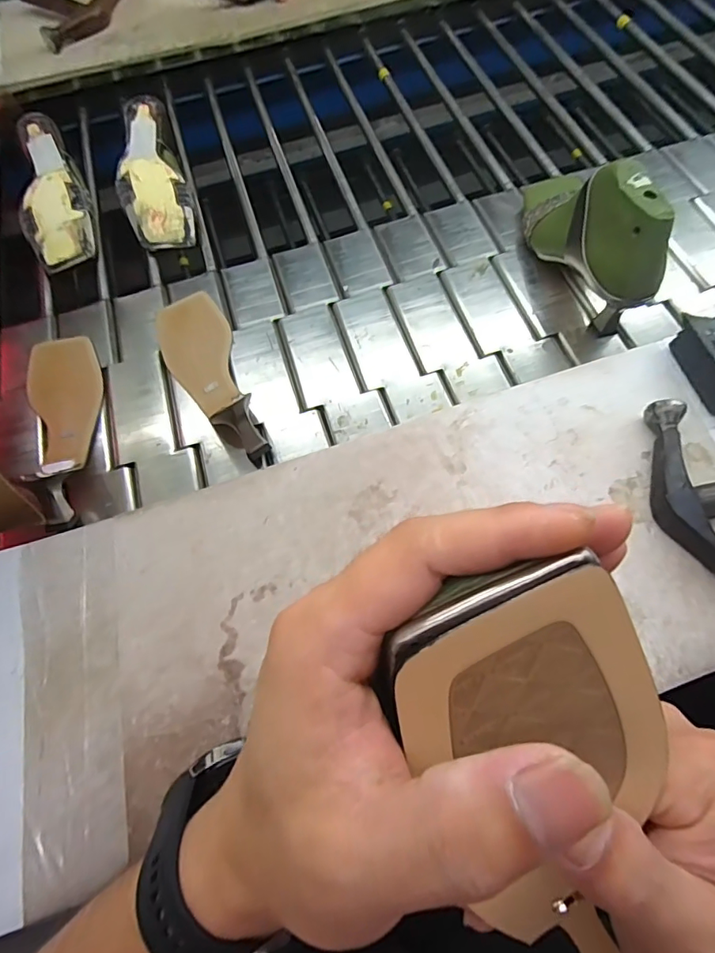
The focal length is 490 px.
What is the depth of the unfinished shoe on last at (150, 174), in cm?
61.3
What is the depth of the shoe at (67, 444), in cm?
47.3
